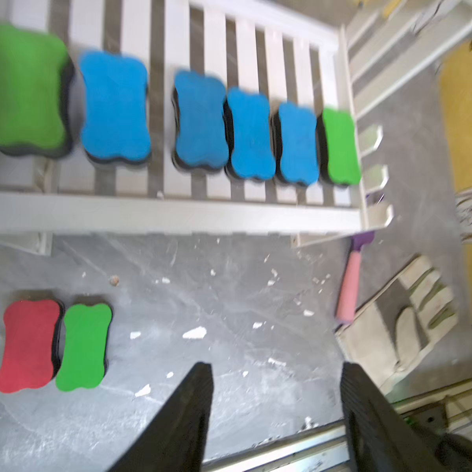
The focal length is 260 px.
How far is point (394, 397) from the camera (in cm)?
41.6
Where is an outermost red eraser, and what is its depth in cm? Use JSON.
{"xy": [30, 364], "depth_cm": 23.2}
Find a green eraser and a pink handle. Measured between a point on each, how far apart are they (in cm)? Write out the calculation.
Green eraser: at (85, 320), depth ~ 25.3 cm
Pink handle: at (350, 284), depth ~ 39.6 cm
Difference across the image ~ 29.8 cm
Depth difference = 39.6 - 25.3 = 14.3 cm
Distance = sqrt(difference across the image**2 + depth difference**2) = sqrt(29.8**2 + 14.3**2) = 33.1 cm
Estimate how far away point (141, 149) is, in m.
0.173
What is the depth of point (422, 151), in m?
0.560
